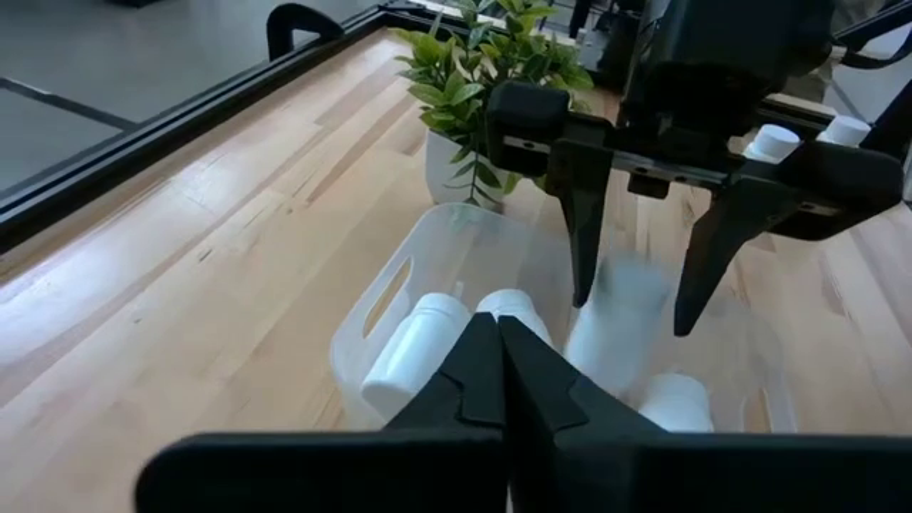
### Compared with the jaws, is the bottle at (x=616, y=328) on the left or the right? Tell me briefly.
Going by the photo, right.

### How far must the end effector move forward until its tips are level with the bottle at (x=616, y=328)? (Unit: centimetres) Tell me briefly.
11.9 cm.

